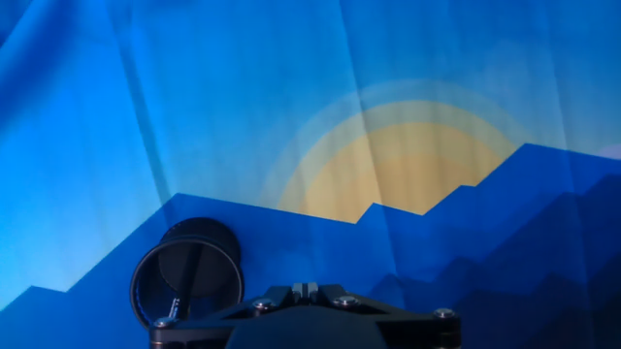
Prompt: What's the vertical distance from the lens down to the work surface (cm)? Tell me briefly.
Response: It's 45.3 centimeters up.

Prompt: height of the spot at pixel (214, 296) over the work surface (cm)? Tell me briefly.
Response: Its height is 2.0 centimeters.

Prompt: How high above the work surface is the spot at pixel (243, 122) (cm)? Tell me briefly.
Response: Its height is 0.0 centimeters.

